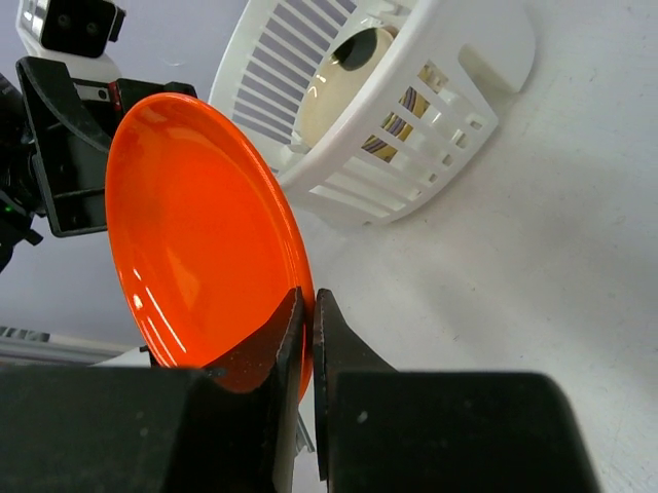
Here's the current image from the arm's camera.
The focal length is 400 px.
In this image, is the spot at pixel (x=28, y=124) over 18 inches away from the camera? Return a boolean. False
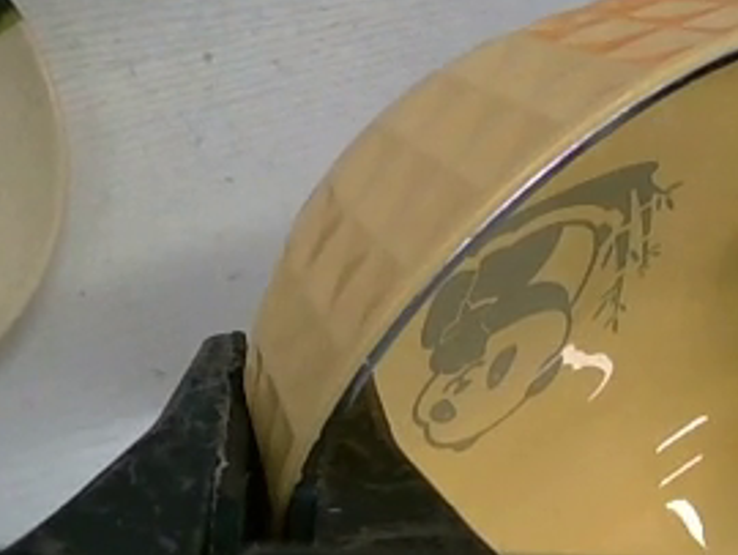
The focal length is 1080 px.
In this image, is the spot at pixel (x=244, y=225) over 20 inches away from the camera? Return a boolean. False
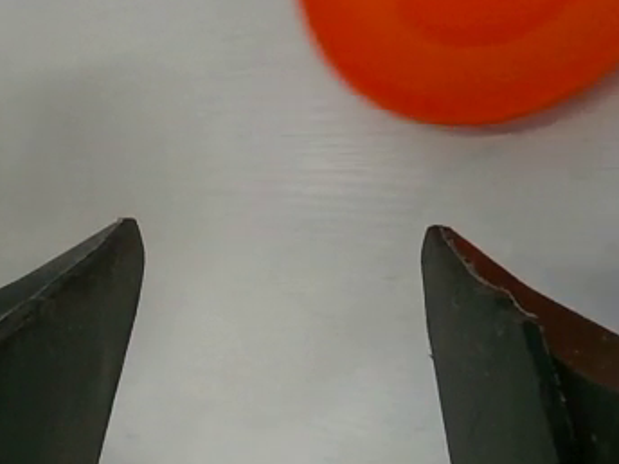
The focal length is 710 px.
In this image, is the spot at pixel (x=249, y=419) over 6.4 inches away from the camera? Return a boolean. True
